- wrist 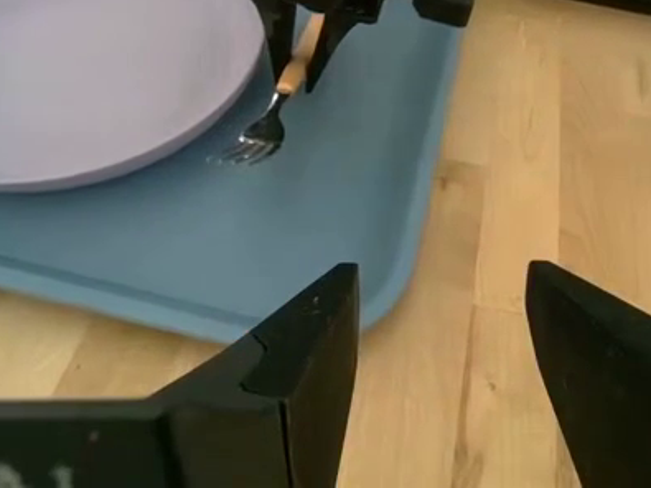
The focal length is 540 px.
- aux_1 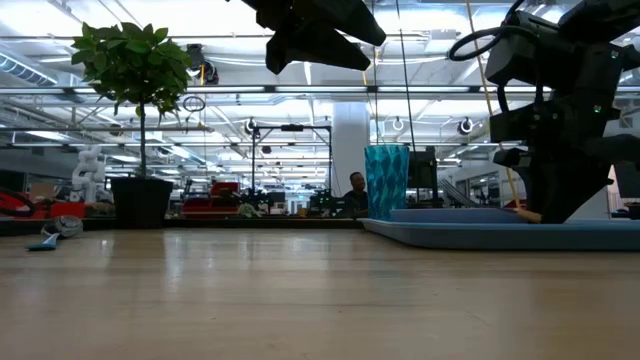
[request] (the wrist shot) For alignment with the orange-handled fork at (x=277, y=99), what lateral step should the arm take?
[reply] left 83mm
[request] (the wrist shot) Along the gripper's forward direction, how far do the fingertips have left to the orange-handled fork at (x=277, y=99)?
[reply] 230mm
